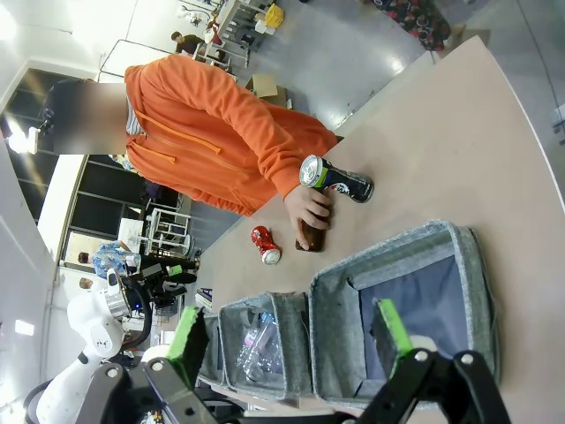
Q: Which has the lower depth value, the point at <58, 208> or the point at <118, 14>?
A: The point at <118, 14>.
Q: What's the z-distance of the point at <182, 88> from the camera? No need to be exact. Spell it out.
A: Seventy centimetres.
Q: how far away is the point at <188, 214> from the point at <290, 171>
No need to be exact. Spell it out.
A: Five hundred ninety centimetres.
